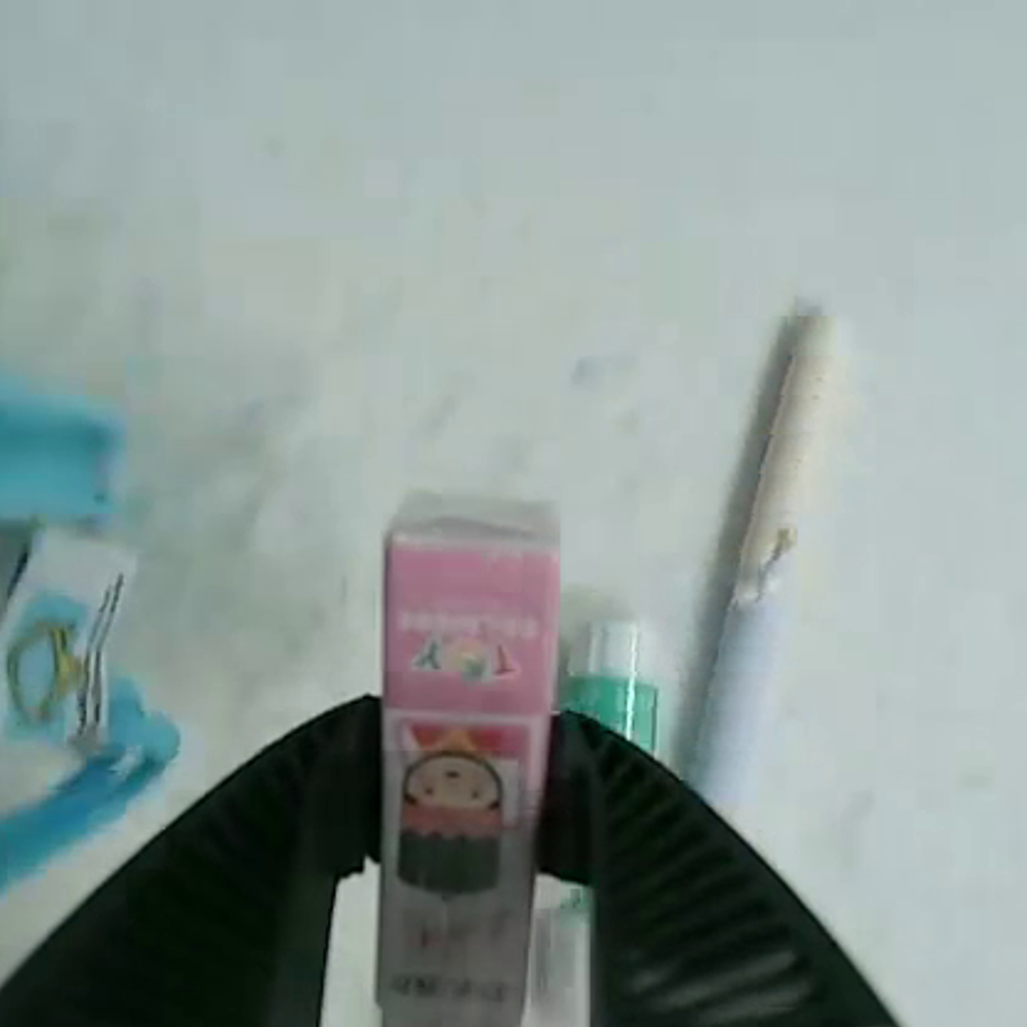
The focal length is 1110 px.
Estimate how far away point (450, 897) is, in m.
0.13
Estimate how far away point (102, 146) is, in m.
0.29
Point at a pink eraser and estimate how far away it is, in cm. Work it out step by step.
Pixel: (472, 618)
Endpoints: (384, 781), (542, 785)
Size in pixels = sqrt((542 - 384)^2 + (785 - 781)^2) = 158 px
Actual size: about 1.8 cm
Depth = focal length * actual size / size in pixels = 1110 * 1.8 / 158 = 12.6 cm
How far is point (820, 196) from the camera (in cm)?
30.7
